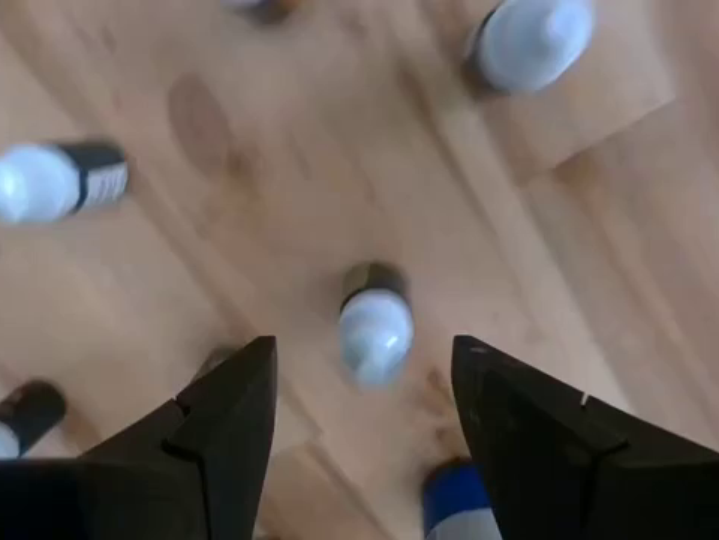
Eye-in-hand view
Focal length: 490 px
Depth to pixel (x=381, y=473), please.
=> Approx. 6.5 in.
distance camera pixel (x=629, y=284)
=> Approx. 5.5 in.
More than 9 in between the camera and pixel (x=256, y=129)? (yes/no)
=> No.
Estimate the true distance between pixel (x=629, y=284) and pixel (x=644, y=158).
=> Approx. 1.3 in.
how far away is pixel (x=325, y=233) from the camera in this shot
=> Approx. 5.6 in.
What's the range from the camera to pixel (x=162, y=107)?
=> Approx. 5.2 in.
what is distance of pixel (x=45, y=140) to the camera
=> Approx. 5.4 in.
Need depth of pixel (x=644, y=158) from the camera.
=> Approx. 5.1 in.
